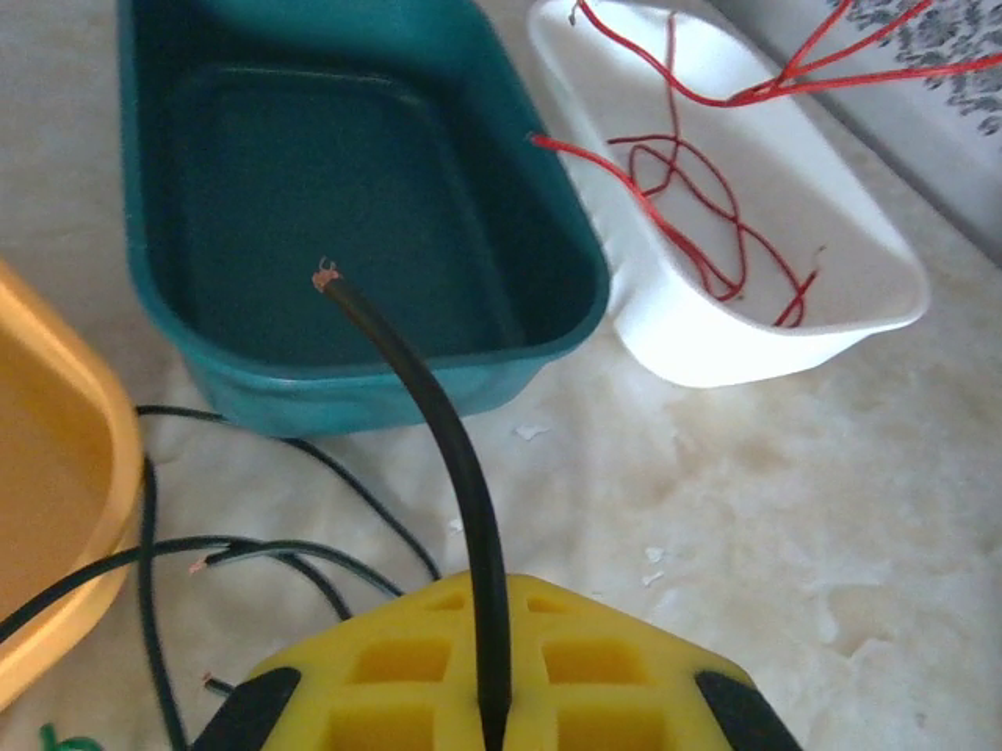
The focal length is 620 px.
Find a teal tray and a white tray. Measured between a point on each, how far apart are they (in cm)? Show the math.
Teal tray: at (304, 132), depth ~ 31.5 cm
White tray: at (799, 191), depth ~ 36.3 cm
Gap in the image plane ~ 28.0 cm
Depth gap = 36.3 - 31.5 = 4.8 cm
Straight-line distance = sqrt(gap in the image plane**2 + depth gap**2) = sqrt(28.0**2 + 4.8**2) = 28.4 cm
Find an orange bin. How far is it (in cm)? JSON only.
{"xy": [71, 457], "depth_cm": 20.0}
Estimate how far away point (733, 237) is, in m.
0.379
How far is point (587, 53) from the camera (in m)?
0.378
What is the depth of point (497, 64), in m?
0.294
